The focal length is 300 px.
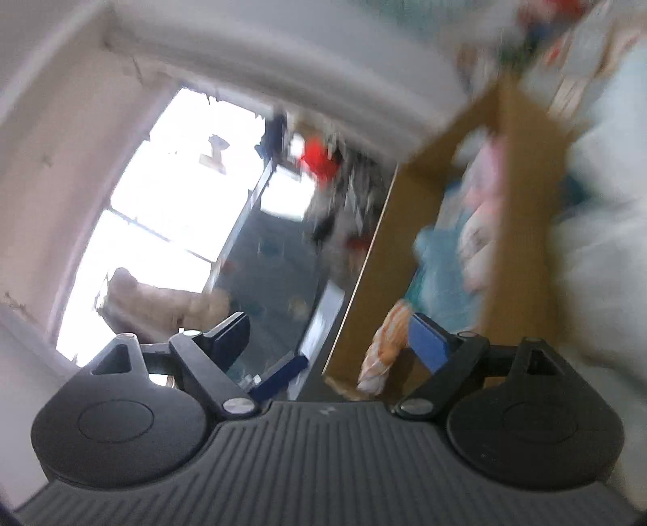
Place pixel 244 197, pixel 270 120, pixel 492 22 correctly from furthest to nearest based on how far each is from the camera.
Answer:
pixel 244 197 > pixel 270 120 > pixel 492 22

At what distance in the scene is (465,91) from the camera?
152.9cm

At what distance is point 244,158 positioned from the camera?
2.793m

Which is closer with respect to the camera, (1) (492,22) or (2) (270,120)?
(1) (492,22)

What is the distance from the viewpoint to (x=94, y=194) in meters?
2.305

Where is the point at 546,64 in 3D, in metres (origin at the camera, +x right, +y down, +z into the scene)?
(0.408, -0.335, 0.377)

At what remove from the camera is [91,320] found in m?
2.145

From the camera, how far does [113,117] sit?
7.371ft

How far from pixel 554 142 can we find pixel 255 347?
2480 millimetres

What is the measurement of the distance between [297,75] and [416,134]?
0.762 metres

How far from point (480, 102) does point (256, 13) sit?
1.534 metres

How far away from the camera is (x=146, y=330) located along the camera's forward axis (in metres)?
1.676

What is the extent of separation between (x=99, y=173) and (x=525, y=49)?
357.8 centimetres

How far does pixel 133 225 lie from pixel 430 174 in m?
2.804

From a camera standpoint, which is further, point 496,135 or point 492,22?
point 492,22

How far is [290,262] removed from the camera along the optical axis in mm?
2584

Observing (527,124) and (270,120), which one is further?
(270,120)

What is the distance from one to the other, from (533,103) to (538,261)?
197 millimetres

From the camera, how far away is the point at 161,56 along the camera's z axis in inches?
56.76

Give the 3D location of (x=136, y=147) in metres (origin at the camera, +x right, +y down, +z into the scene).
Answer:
(-1.950, -0.983, 2.529)

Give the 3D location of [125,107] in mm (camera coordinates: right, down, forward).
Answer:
(-2079, -1406, 2350)

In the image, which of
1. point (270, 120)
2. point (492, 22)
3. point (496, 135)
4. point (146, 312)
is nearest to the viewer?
point (496, 135)

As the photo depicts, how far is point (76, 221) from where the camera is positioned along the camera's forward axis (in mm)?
2134
